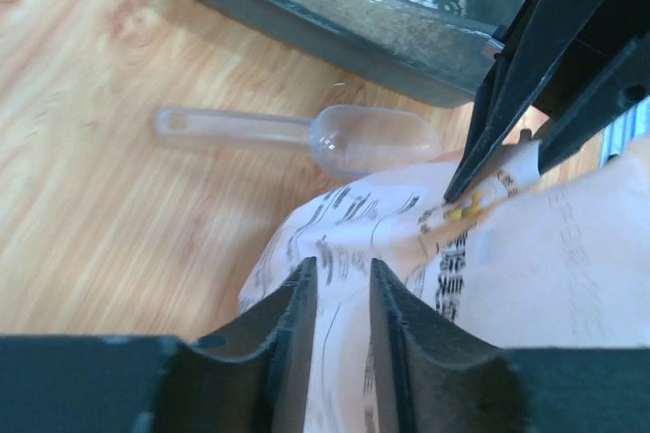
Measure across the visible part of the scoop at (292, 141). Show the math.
Real size ≈ 22.7 cm
Endpoints: (163, 141), (439, 141)
Size in pixels = 439 - 163 = 276 px
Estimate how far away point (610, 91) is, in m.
0.15
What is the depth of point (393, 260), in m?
0.20
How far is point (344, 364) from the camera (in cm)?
16.8
